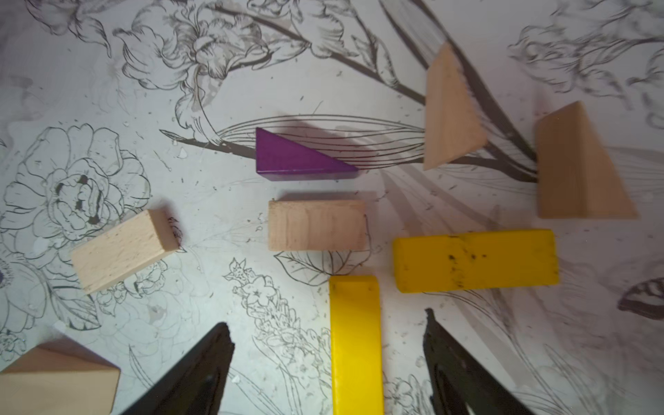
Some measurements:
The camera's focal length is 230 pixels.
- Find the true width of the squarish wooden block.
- Approximately 2.9 cm.
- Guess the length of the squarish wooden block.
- Probably 6.2 cm.
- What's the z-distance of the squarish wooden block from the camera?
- Roughly 14.4 cm.
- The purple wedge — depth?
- 13.2 cm.
